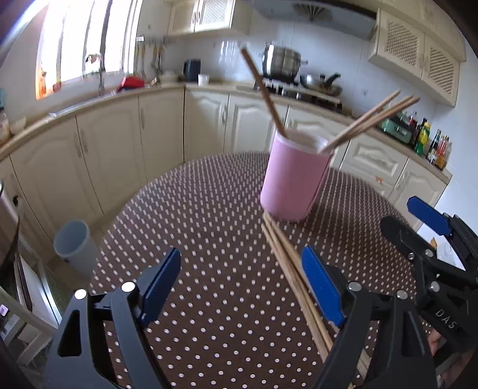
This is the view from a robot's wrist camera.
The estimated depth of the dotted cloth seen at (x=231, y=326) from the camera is fourteen centimetres.
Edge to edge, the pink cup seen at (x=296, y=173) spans eight centimetres.
